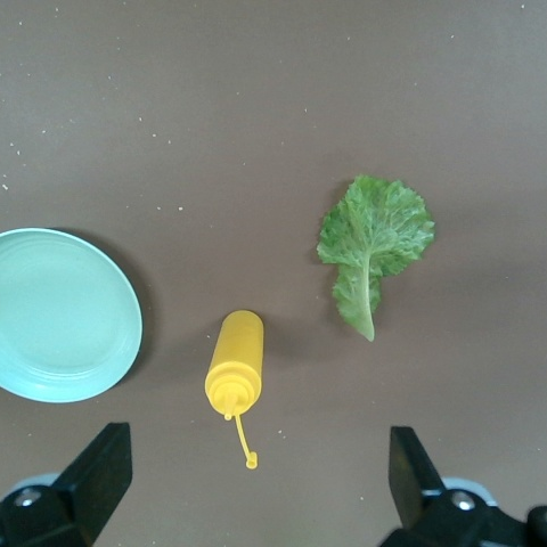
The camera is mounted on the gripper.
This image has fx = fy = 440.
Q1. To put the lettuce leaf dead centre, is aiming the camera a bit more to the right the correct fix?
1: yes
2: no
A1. 1

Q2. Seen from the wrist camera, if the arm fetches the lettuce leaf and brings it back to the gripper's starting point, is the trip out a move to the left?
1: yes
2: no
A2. 2

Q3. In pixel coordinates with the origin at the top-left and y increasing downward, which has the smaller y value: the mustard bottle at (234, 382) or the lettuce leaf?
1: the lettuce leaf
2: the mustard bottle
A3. 1

